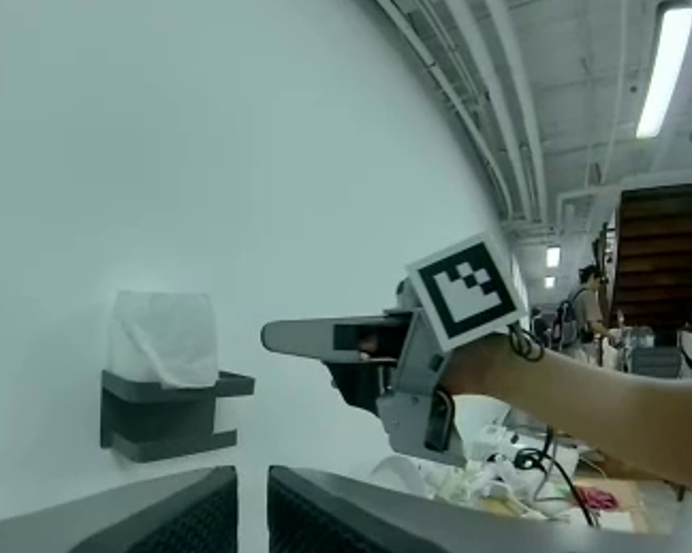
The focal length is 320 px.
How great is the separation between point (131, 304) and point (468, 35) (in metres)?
1.83

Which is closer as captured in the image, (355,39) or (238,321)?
(238,321)

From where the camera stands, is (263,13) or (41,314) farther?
(263,13)

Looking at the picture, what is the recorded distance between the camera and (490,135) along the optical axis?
2393 millimetres

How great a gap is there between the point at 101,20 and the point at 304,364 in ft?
2.24

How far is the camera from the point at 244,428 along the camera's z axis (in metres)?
0.47

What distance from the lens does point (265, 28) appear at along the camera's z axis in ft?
2.08

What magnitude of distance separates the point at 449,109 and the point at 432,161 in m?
0.86

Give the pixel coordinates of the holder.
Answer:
[174,411]

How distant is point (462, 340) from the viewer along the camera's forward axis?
0.684ft

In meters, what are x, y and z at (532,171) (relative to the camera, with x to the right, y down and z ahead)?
(1.633, -0.894, 2.732)

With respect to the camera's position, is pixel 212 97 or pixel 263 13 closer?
pixel 212 97

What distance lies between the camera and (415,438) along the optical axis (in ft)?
0.75

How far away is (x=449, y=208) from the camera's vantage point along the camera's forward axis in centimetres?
171.8

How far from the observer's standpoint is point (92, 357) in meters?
0.28

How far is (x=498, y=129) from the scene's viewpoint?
2282 millimetres

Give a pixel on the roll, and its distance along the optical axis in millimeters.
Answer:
(161,338), 286 millimeters

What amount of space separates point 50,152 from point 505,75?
7.146 feet

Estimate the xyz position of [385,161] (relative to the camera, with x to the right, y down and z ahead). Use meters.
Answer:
(0.138, -0.376, 1.069)
